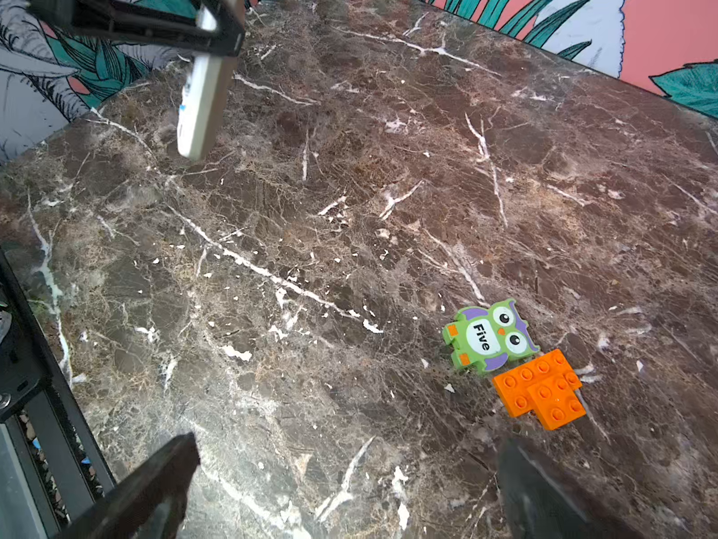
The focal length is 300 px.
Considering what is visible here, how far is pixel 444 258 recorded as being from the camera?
0.324 m

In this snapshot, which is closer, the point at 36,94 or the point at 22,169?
the point at 22,169

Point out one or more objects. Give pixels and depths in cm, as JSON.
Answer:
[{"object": "glossy orange plastic brick", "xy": [540, 390], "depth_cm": 24.5}]

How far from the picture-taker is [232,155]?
40.6 centimetres

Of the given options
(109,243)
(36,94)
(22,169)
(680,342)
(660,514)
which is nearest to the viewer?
(660,514)

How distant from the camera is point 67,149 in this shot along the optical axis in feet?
1.419

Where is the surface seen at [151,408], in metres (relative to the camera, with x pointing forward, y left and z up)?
(0.271, 0.196, -0.122)

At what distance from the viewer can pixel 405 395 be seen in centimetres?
26.8

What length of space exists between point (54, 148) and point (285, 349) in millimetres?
477

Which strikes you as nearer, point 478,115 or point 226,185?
point 226,185

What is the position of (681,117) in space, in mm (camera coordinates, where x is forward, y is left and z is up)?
(392, -390, 173)

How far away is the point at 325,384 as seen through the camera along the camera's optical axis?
275 mm

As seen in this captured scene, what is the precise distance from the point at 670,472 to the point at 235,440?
0.347m

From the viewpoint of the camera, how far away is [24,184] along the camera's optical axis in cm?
40.7

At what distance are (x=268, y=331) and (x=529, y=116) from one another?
0.409 m

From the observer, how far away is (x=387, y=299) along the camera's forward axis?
0.307 meters

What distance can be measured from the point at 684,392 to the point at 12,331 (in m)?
0.642

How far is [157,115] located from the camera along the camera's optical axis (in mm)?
454
